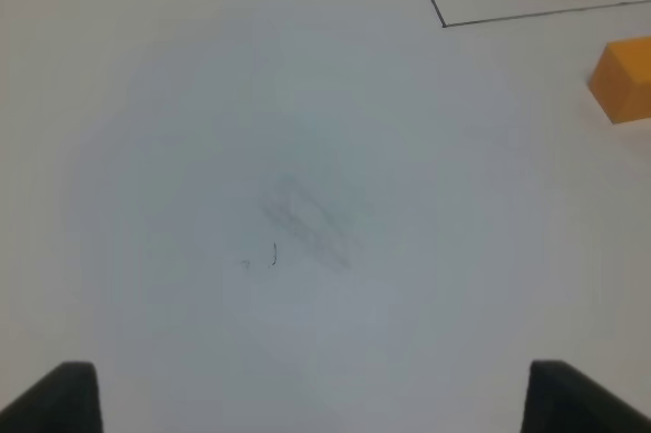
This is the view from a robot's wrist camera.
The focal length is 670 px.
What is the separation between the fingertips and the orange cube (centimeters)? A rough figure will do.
40

